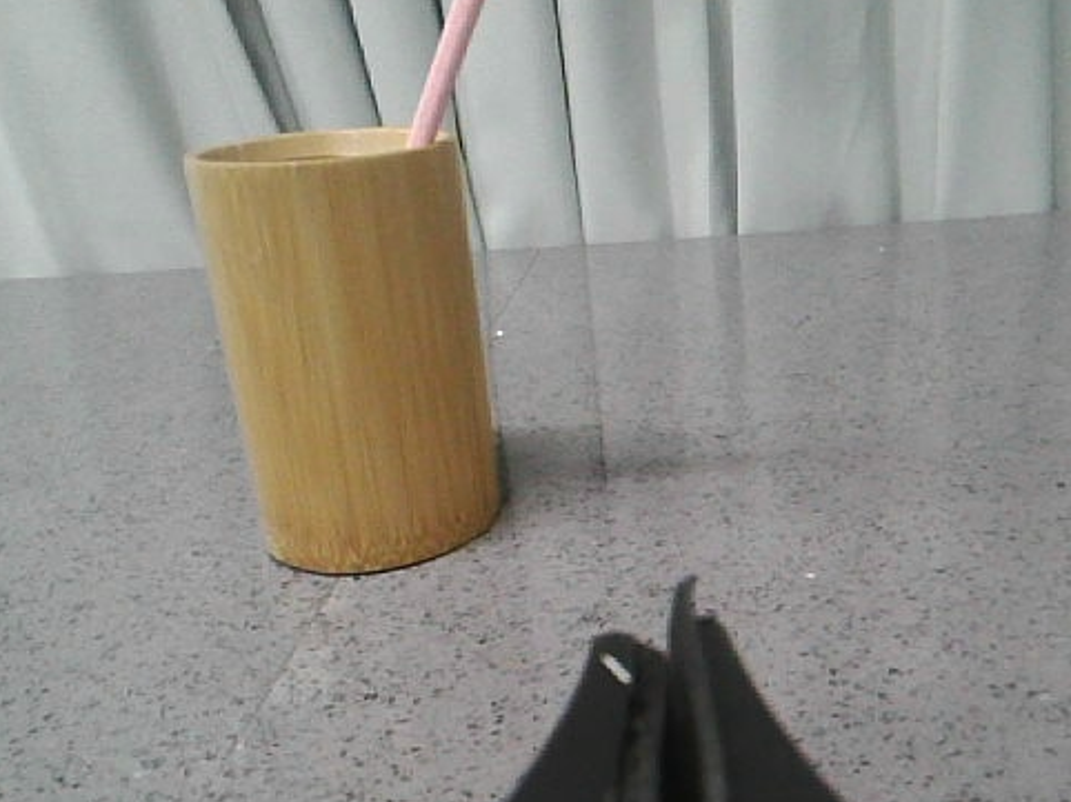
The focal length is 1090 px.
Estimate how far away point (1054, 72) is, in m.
0.72
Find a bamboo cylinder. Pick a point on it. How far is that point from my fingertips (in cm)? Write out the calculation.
Where the fingertips would meet: at (669, 712), depth ~ 11.7 cm
Bamboo cylinder: at (334, 227), depth ~ 31.2 cm
Forward = object depth - fingertip depth = 31.2 - 11.7 = 19.5 cm
Right of the fingertips ~ -9.0 cm
Down from the fingertips ~ -8.4 cm
Distance = sqrt(forward**2 + right**2 + down**2) = sqrt(19.5**2 + (-9.0)**2 + (-8.4)**2) = 23.1 cm
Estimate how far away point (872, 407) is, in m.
0.45
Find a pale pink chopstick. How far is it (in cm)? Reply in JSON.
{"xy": [454, 32], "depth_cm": 31.3}
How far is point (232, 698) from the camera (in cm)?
29.4
